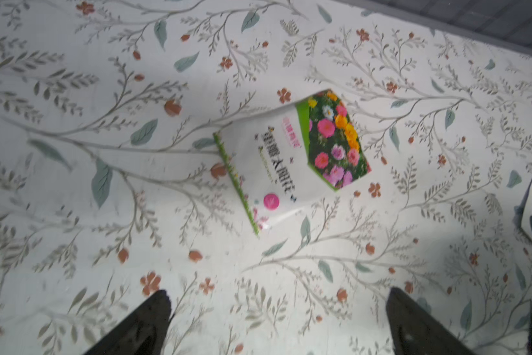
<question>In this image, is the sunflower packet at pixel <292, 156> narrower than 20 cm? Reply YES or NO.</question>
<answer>YES</answer>
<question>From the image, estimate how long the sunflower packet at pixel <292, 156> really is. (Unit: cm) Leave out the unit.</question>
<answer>14.8</answer>
